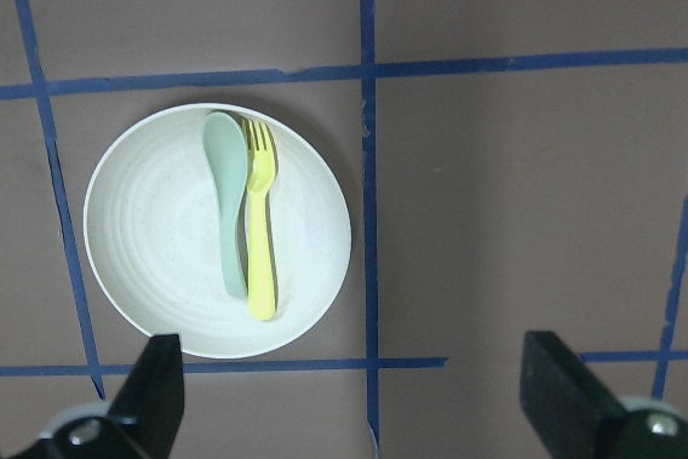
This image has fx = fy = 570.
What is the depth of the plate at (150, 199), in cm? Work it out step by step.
Actual size ~ 20.1 cm
Opposite edges: (94, 174), (340, 285)
Size in the image = sqrt((340 - 94)**2 + (285 - 174)**2) = 270 px
Distance = focal length * actual size / size in the image = 570 * 20.1 / 270 = 42.4 cm
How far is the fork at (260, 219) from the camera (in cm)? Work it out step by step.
Actual size ~ 15.7 cm
Opposite edges: (258, 121), (264, 319)
Size in the image = sqrt((264 - 258)**2 + (319 - 121)**2) = 198 px
Distance = focal length * actual size / size in the image = 570 * 15.7 / 198 = 45.2 cm
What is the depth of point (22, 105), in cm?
41.8
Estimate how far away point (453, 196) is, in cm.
42.8
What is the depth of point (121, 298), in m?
0.441
